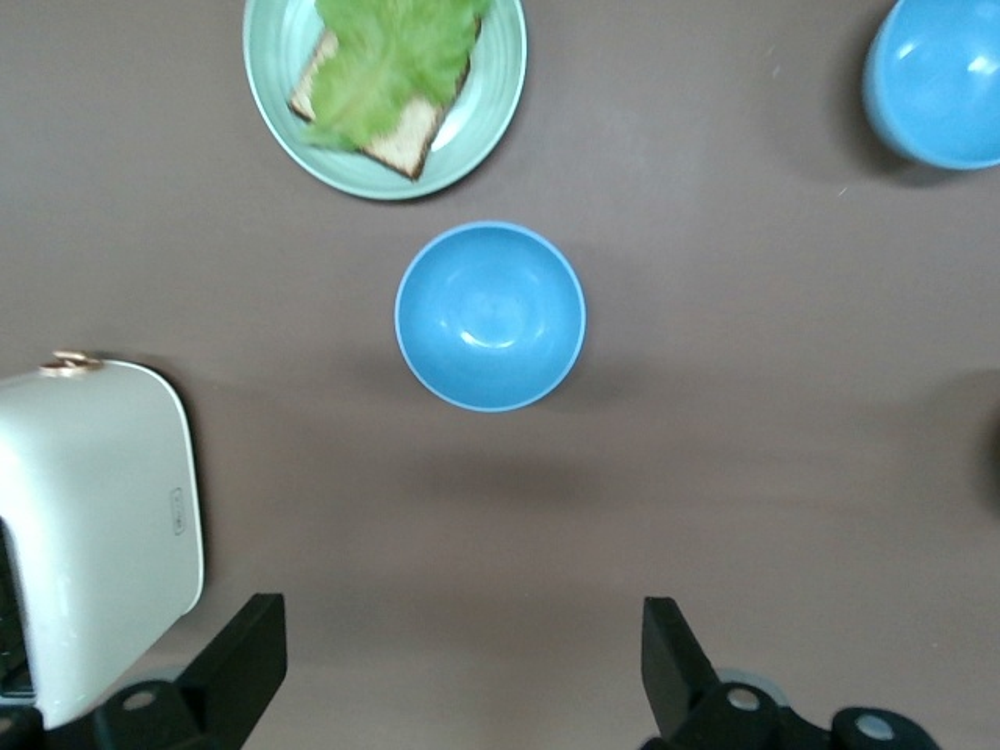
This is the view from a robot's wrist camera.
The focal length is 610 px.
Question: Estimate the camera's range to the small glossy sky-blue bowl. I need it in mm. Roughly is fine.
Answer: 470 mm

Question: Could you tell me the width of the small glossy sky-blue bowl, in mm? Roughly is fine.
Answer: 137 mm

